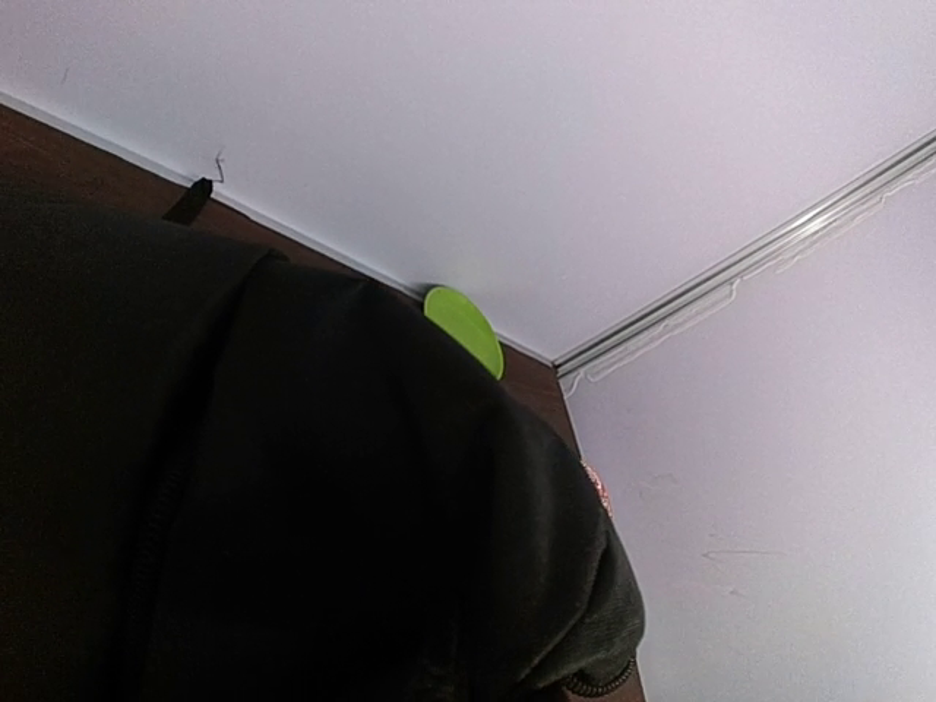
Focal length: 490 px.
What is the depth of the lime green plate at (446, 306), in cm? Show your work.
Real size ≈ 14.1 cm
Edge pixels: (430, 291), (502, 356)
Apparent size = √((502 - 430)² + (356 - 291)²) = 97 px
Depth = focal length × real size / apparent size = 490 × 14.1 / 97 = 71.2 cm
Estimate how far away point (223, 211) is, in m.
0.448
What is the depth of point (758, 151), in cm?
54.5
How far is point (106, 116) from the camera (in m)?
0.342
